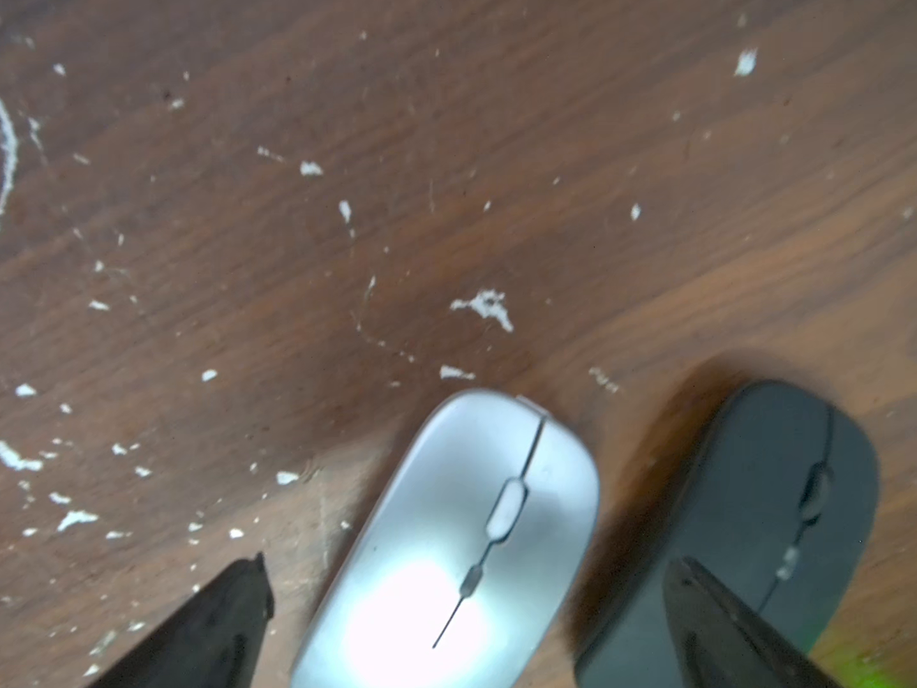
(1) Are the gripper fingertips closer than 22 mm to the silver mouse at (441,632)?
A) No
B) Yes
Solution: A
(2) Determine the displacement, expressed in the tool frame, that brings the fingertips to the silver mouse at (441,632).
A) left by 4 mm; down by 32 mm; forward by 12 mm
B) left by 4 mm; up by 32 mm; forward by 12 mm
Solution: A
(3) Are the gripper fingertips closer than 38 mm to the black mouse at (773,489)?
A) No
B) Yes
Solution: A
